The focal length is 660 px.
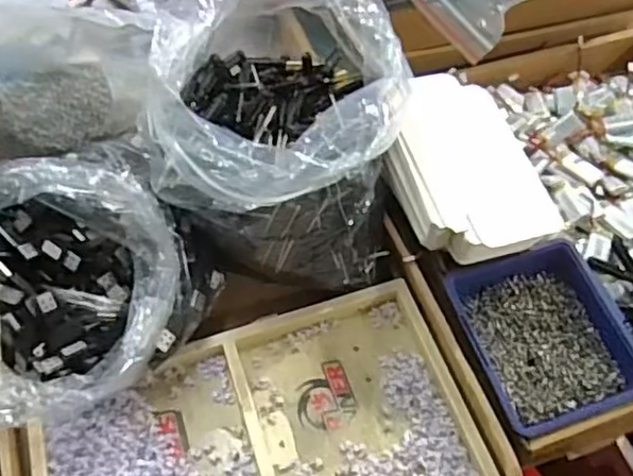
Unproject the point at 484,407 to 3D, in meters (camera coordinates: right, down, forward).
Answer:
(0.126, 0.126, 0.498)

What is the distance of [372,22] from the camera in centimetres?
50.9

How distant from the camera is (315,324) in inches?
22.84

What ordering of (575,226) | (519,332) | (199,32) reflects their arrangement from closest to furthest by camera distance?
1. (199,32)
2. (519,332)
3. (575,226)

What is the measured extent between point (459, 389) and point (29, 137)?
43.9cm

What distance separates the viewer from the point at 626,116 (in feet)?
2.12

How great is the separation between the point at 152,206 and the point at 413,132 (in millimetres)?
217

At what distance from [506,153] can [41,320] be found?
0.40 metres

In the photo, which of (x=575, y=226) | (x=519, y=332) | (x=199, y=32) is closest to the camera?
(x=199, y=32)

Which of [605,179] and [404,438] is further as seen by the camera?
[605,179]

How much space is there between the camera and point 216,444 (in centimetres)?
52.7

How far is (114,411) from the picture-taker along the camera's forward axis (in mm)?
532

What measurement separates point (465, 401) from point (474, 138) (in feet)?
0.69

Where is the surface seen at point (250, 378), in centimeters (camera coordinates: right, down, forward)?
(-5.5, 11.6, 55.3)

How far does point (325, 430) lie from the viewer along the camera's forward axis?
53.3 centimetres

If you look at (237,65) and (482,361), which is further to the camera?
(237,65)

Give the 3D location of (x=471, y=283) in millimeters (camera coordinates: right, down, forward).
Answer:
(131, 38, 563)

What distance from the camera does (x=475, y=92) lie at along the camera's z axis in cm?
56.9

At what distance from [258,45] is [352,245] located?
0.34m

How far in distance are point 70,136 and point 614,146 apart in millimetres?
519

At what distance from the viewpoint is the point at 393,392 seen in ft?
1.80

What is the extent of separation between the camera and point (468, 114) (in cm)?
55.5

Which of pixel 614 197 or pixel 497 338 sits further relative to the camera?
pixel 614 197
